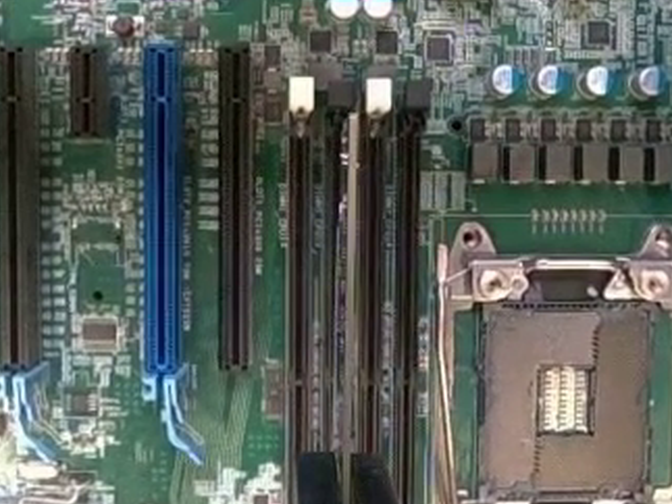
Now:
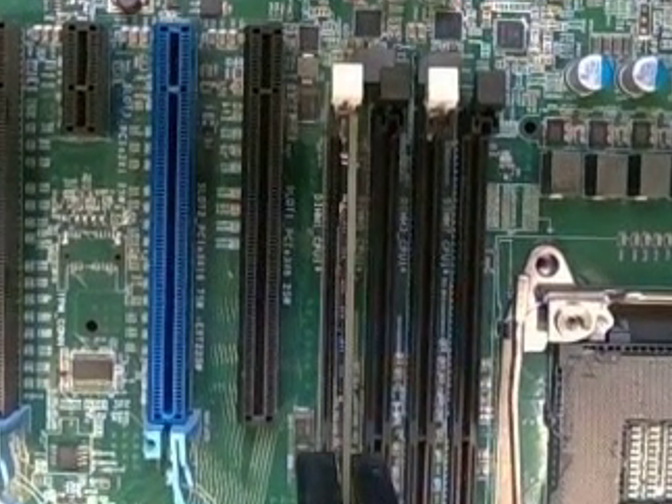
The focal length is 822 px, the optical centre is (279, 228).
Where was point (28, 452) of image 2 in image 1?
[47, 401]
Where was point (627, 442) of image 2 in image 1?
[541, 384]
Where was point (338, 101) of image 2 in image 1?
[294, 107]
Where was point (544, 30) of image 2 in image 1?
[466, 44]
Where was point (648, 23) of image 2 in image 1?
[552, 37]
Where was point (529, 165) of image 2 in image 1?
[456, 156]
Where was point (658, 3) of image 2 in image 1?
[560, 20]
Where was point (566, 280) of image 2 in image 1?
[488, 250]
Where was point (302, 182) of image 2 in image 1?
[269, 174]
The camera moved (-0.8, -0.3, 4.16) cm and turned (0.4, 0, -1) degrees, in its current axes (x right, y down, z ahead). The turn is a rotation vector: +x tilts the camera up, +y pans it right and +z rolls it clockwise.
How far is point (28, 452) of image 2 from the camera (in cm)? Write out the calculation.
In image 1: (47, 401)
Lens distortion: small
Without the rotation = (47, 401) rotated by (-0.4, 0, 1) degrees = (44, 403)
Parallax in y = 403 − 452 = -49 px
Pixels from centre = 403 − 228 = 175 px
Depth = (focal length × move down − pixels from centre × move ahead) ÷ parallax = (822 × (-0.3) − 175 × 4.16) ÷ (-49) = (-246.6 − 728) ÷ (-49) = -974.6 ÷ (-49) = 19.9 cm
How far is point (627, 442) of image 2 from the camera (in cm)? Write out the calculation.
In image 1: (541, 384)
Lens distortion: small
Without the rotation = (541, 384) rotated by (-0.4, 0, 1) degrees = (539, 395)
Parallax in x = 539 − 627 = -88 px
Pixels from centre = 539 − 279 = 260 px
Depth = (focal length × move right − pixels from centre × move ahead) ÷ parallax = (822 × (-0.8) − 260 × 4.16) ÷ (-88) = (-657.6 − 1081.6) ÷ (-88) = -1739.2 ÷ (-88) = 19.8 cm
